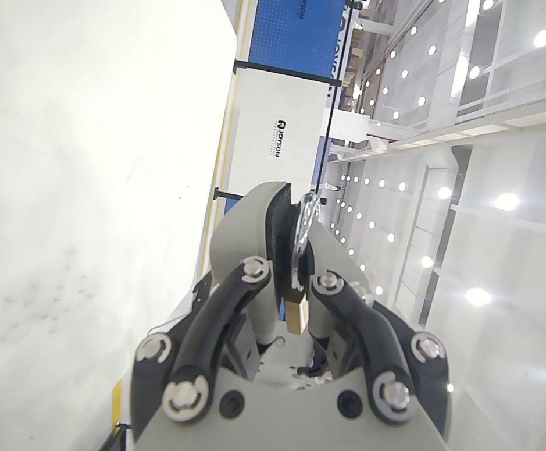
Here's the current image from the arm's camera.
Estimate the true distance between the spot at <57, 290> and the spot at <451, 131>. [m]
8.03 m
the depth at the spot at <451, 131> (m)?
6.37 m
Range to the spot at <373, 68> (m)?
8.99 m
